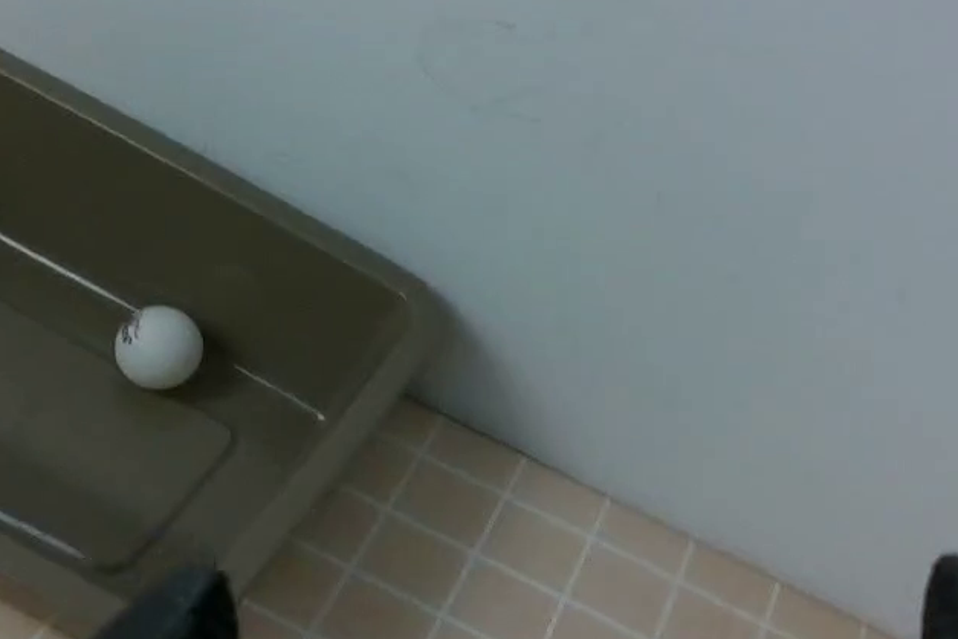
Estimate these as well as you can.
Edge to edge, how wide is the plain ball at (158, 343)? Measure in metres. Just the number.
0.039

